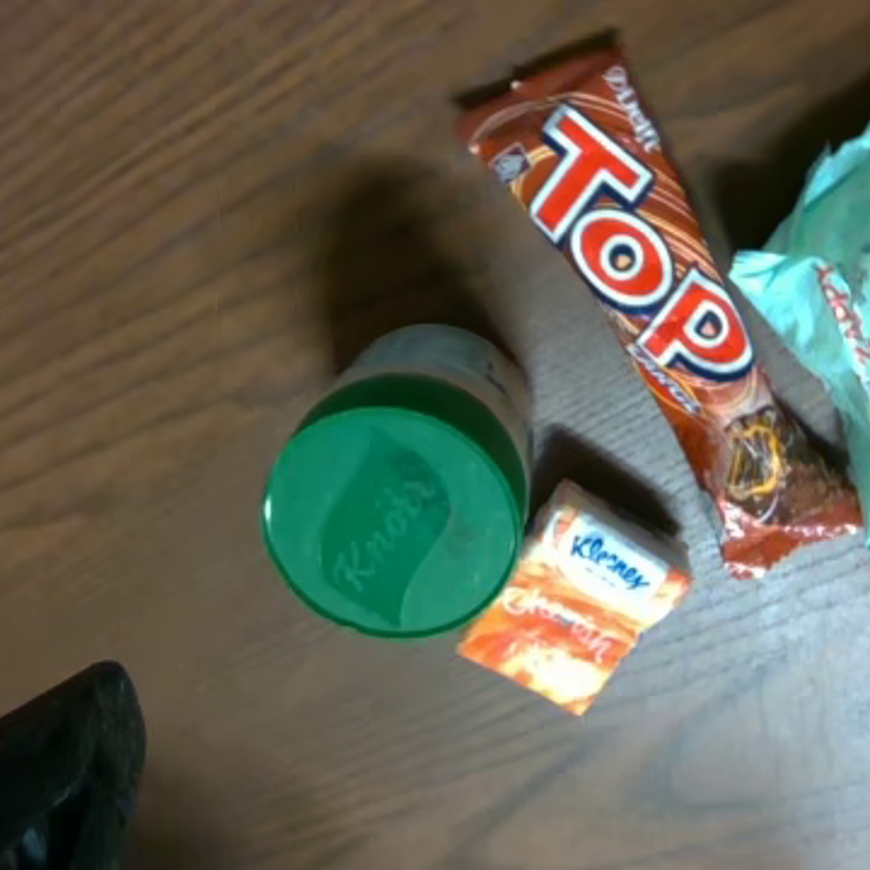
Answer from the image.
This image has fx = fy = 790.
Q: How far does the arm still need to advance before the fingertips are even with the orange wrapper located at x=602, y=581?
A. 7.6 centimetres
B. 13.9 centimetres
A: B
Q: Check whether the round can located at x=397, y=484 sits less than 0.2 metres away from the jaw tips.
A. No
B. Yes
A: B
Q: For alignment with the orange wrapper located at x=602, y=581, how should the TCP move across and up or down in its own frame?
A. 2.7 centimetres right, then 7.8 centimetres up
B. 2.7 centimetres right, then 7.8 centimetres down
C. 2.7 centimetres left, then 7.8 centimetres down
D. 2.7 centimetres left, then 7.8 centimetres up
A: B
